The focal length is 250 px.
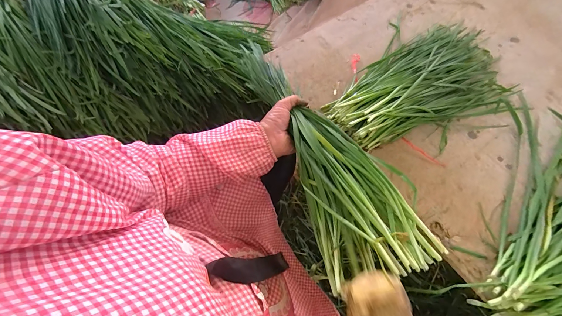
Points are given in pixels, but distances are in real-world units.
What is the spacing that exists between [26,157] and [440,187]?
0.535 metres

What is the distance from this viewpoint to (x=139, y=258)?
18.9cm

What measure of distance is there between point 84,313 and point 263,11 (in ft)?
4.479

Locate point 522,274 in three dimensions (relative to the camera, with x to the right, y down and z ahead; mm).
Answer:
(332, 161, 350)

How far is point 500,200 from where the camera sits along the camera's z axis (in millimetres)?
447

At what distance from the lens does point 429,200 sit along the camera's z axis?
1.475ft

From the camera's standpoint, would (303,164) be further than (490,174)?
No

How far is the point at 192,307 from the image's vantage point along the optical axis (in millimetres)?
175

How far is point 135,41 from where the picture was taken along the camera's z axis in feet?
1.763

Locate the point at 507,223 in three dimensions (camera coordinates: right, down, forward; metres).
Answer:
(0.377, 0.109, 0.424)

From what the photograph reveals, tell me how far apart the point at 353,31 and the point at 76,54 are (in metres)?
0.617

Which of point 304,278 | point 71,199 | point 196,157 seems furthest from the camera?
point 304,278

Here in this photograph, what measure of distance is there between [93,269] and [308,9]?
134.7cm

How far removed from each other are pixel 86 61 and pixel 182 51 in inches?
8.02

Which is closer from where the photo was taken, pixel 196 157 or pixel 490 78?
pixel 196 157

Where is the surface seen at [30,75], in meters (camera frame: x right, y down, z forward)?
(-0.493, -0.163, 0.501)

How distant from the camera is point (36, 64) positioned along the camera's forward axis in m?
0.509

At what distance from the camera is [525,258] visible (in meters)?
0.371

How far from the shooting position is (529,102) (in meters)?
0.536

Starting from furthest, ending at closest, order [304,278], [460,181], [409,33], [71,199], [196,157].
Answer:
[409,33] → [304,278] → [460,181] → [196,157] → [71,199]

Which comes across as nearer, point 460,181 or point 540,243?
point 540,243

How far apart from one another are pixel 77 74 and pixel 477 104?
0.830 metres

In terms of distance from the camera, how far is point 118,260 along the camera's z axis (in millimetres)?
179
